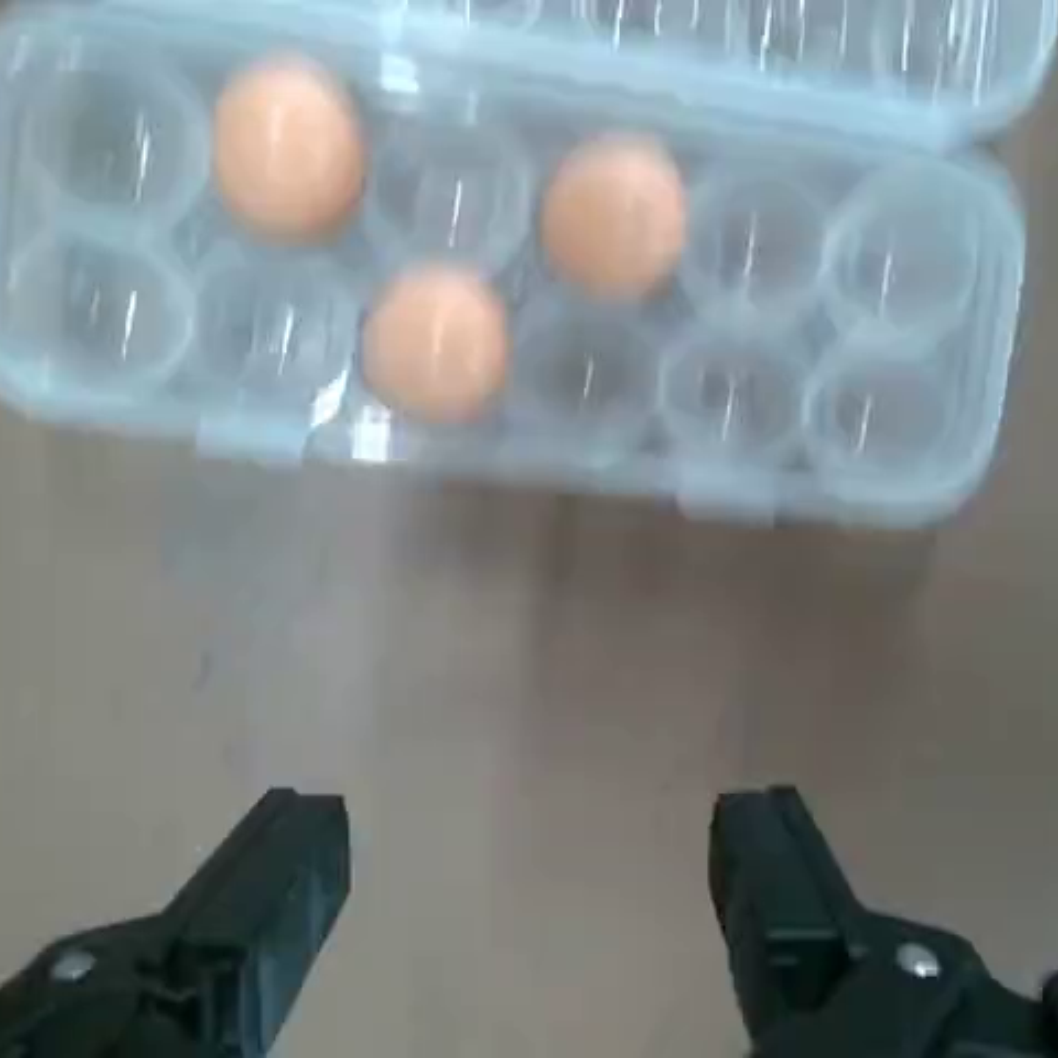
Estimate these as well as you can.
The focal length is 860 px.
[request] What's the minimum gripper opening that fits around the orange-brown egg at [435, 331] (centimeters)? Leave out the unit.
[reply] 4
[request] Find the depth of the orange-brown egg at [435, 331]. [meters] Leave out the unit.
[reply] 0.23
